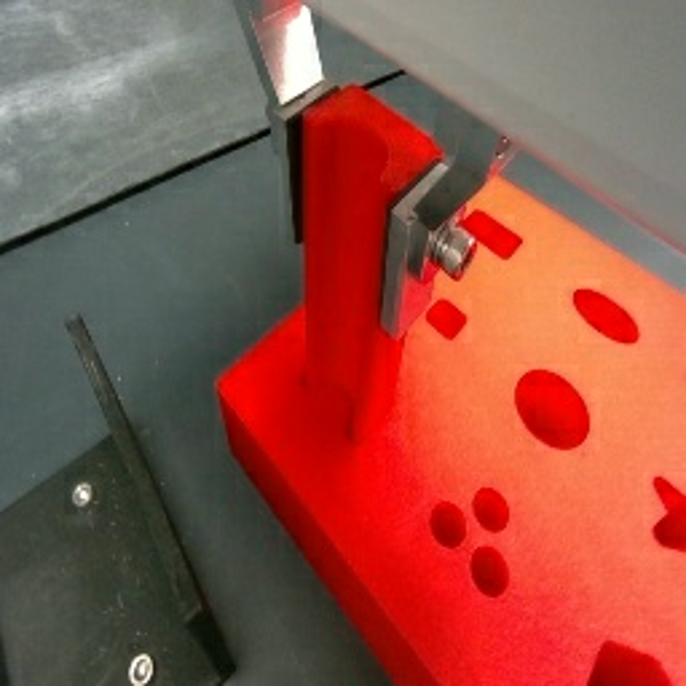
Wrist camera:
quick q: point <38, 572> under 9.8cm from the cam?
No.
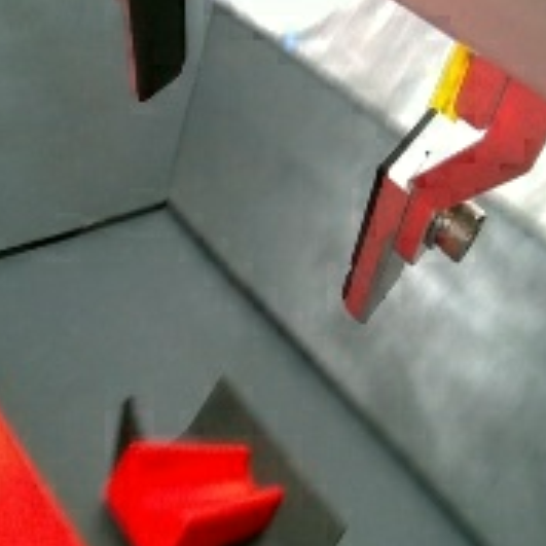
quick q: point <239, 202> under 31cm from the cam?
No.
